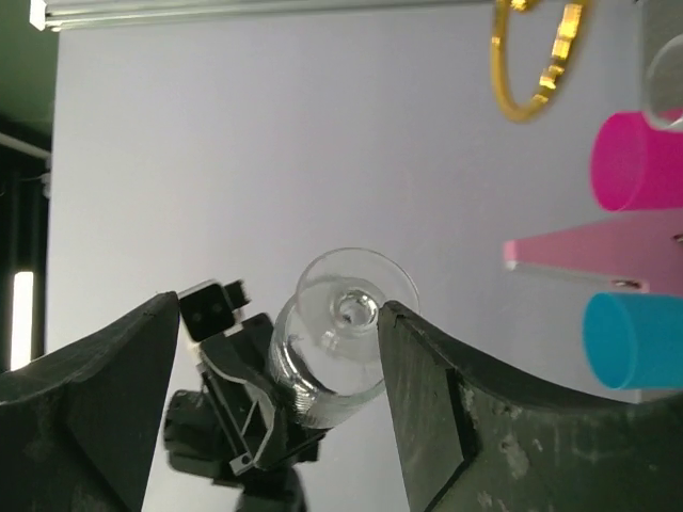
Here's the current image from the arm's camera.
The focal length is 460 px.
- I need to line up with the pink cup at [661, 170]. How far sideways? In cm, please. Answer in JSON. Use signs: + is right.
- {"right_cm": 28.4}
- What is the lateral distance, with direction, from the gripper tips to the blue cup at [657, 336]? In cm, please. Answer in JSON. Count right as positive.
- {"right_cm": 28.8}
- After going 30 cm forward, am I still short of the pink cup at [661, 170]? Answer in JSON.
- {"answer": false}
